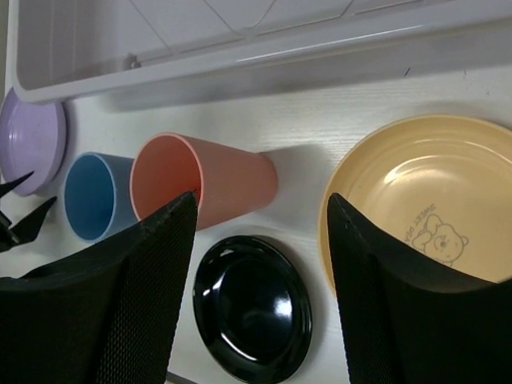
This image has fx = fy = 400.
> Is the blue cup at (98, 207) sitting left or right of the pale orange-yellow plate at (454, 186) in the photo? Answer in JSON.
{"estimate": "left"}
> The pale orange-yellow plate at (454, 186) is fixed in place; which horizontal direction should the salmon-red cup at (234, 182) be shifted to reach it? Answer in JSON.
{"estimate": "right"}
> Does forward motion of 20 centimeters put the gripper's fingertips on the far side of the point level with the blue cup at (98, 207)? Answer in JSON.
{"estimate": true}
